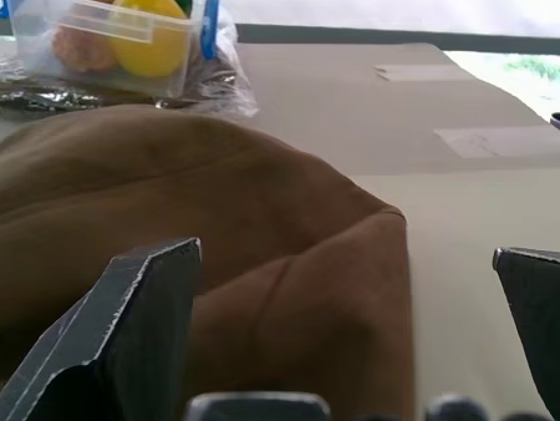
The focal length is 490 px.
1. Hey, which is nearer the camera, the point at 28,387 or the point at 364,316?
point at 28,387
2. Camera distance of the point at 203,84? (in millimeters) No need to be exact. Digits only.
442
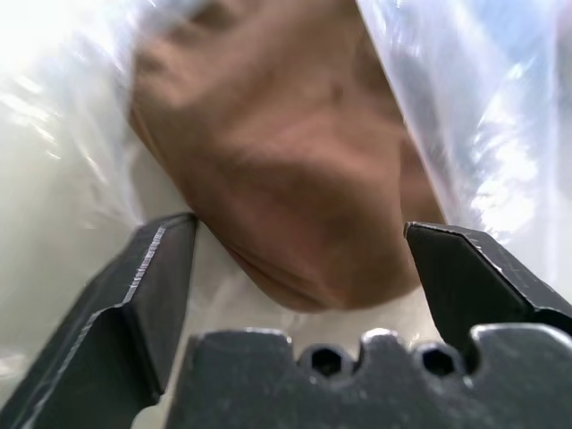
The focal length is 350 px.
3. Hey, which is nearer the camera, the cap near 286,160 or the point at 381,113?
cap near 286,160
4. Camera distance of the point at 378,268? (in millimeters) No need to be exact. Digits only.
113
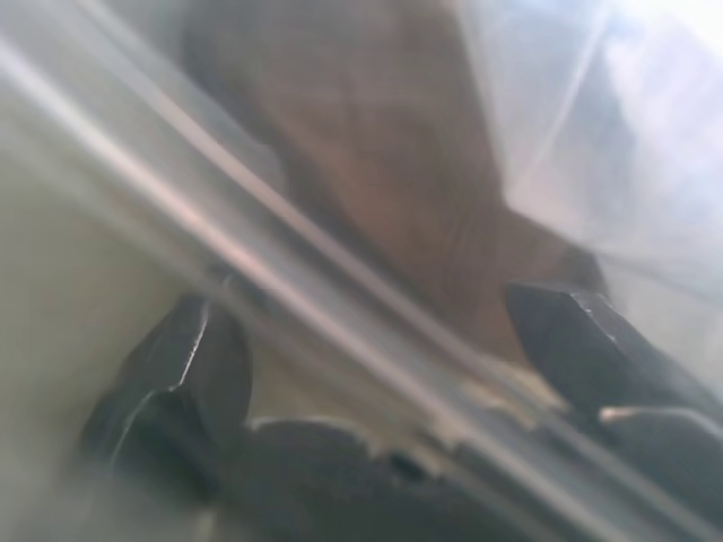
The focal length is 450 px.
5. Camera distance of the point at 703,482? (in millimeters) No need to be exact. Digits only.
56
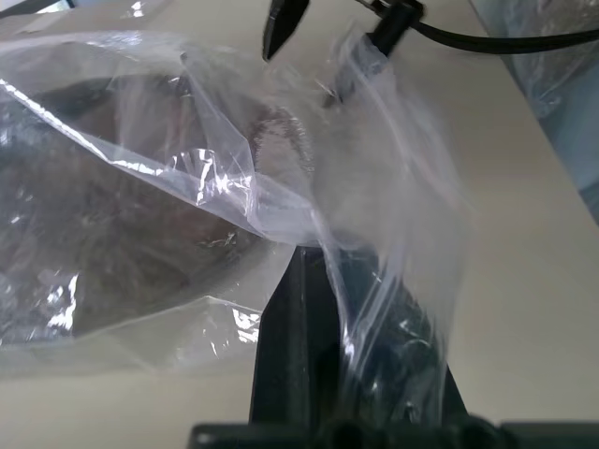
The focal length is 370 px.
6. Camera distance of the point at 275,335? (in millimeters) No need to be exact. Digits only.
65
